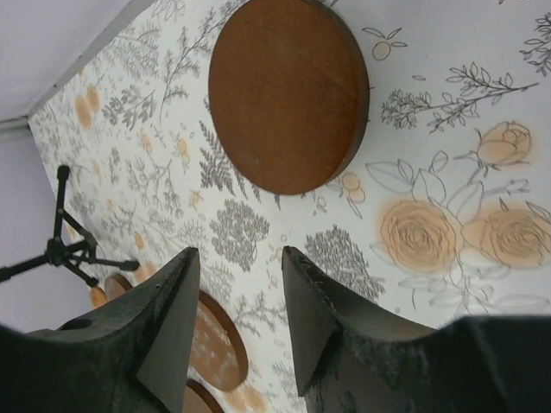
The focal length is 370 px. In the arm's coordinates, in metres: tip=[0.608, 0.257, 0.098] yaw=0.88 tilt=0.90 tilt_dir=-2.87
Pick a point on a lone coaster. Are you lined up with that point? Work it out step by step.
Lone coaster: at (288, 93)
Going straight down, the gripper lands at: (355, 198)
Error right in the image ≈ -0.039 m
Error up in the image ≈ 0.053 m
Image right, in the arm's axes = (cos(yaw), sin(yaw)) = (cos(0.88), sin(0.88)) = (0.637, 0.771)
Image up, in the arm's axes = (-sin(yaw), cos(yaw)) = (-0.771, 0.637)
Move = error right × image right + error up × image up = -0.039 × (0.637, 0.771) + 0.053 × (-0.771, 0.637) = (-0.066, 0.004) m
New position = tip + move = (0.608, 0.257) + (-0.066, 0.004) = (0.542, 0.261) m
Length of the move = √((-0.066)² + 0.004²) = 0.066 m
Lined up (within 0.02 m)? 0.066 ≥ 0.02, so no
